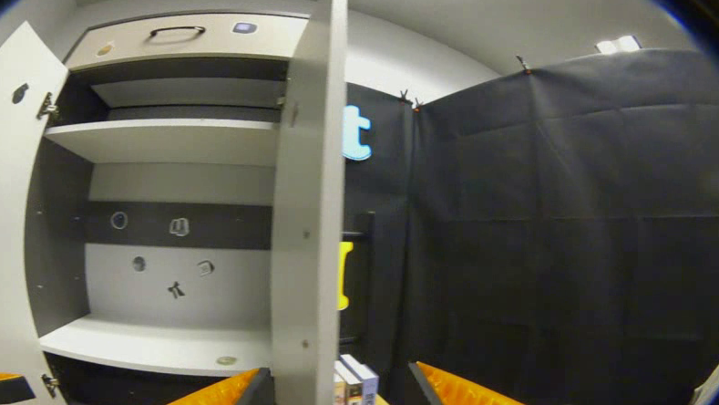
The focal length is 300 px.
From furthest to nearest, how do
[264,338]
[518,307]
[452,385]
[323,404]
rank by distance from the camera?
[518,307] > [264,338] > [323,404] > [452,385]

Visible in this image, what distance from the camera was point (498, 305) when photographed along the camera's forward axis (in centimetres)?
87.0

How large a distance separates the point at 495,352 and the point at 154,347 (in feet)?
3.35

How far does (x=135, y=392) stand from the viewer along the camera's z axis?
0.42 meters

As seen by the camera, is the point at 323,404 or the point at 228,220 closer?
the point at 323,404

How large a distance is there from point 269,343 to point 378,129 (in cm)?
108.4

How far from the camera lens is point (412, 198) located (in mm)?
1317

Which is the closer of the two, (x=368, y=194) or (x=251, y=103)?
(x=251, y=103)

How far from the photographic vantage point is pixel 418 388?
10.6cm

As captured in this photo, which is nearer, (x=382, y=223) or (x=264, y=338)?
(x=264, y=338)

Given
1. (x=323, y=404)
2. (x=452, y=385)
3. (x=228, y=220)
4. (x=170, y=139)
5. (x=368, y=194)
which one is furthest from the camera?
(x=368, y=194)

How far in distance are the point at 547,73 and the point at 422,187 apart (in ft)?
2.64

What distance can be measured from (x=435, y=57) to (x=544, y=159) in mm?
1272

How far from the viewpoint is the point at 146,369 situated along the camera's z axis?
0.30 meters

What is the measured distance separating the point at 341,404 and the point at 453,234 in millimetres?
810

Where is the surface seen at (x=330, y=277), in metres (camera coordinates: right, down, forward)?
(-0.019, 0.055, 0.181)

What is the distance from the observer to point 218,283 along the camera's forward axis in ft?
1.98

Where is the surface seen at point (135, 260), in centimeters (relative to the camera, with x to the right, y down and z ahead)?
(-52.9, 13.9, 52.7)

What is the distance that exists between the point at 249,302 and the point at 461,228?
32.20 inches

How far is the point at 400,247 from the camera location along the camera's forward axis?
4.087 ft

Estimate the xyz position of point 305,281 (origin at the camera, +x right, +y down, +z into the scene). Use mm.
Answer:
(-40, 67, 210)

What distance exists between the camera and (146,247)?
54.4 cm

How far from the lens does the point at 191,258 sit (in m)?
0.59
